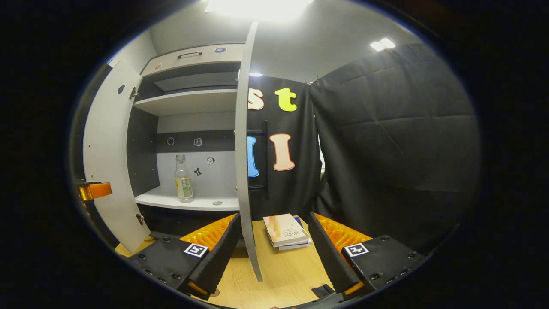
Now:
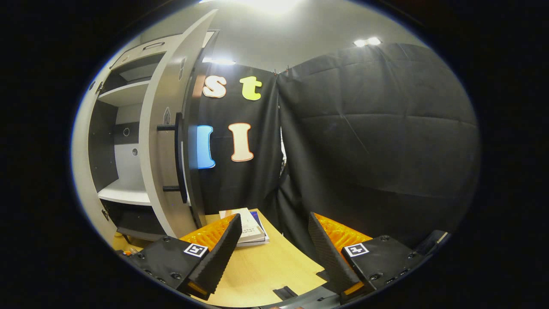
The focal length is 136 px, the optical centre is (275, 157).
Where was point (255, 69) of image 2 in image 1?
[287, 81]
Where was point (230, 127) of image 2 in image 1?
[272, 138]
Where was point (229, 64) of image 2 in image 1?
[260, 76]
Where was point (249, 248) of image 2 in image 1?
[292, 250]
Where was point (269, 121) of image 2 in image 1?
[306, 131]
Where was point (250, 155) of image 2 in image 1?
[291, 164]
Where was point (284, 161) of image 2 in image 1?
[322, 169]
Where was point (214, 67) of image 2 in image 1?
[249, 80]
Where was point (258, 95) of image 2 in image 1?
[294, 106]
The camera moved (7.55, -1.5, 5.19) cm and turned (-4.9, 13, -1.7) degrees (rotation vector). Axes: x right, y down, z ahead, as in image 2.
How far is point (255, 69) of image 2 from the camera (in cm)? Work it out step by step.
Match in image 1: (287, 81)
Lens distortion: too large to triangulate
Depth: about 102.2 cm
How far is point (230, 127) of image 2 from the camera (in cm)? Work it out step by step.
Match in image 1: (272, 138)
Lens distortion: too large to triangulate
Depth: about 94.4 cm
